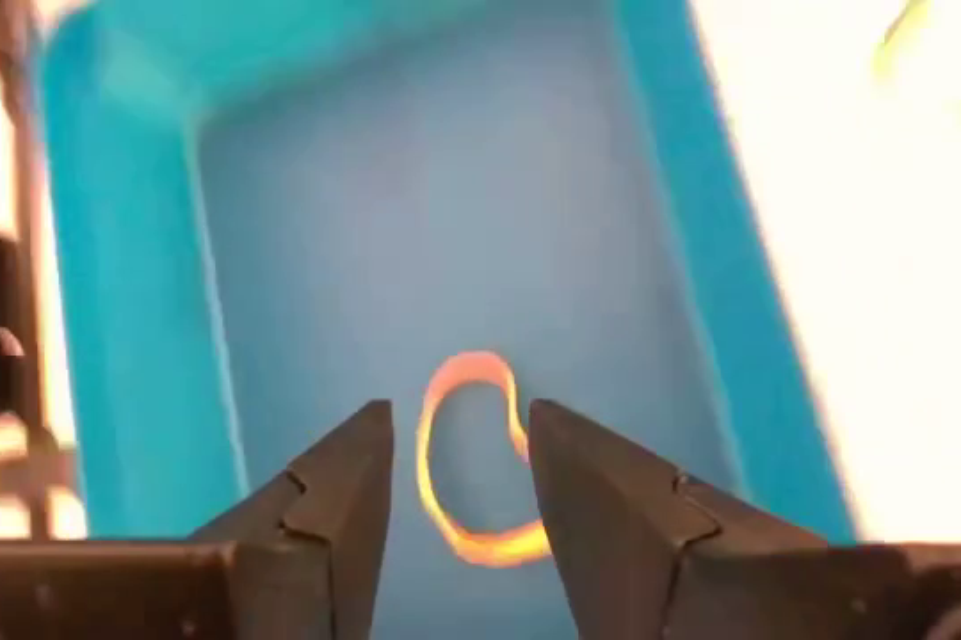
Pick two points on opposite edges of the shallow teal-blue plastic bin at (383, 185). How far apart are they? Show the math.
Real size: about 21.4 cm
Edges: (66, 319), (783, 319)
Apparent size = 783 - 66 = 717 px
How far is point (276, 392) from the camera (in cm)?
21.9
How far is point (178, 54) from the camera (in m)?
0.207
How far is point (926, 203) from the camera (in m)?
0.157
